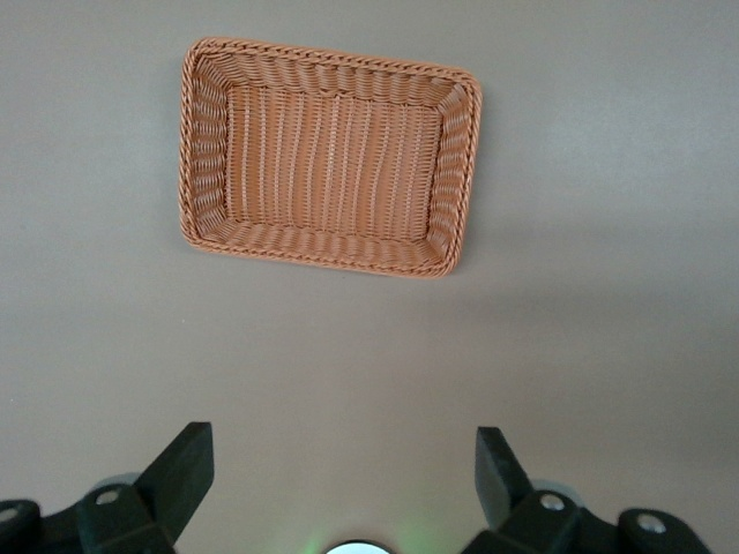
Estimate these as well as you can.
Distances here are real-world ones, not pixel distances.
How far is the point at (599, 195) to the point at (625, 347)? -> About 0.222m, straight-line.
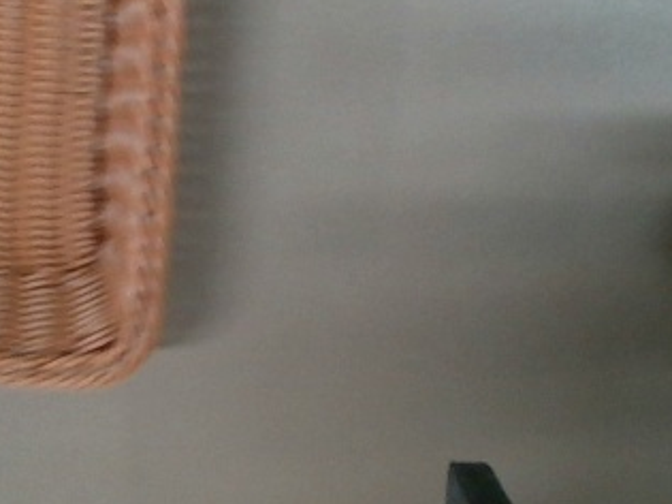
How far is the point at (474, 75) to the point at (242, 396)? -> About 0.208m, straight-line.
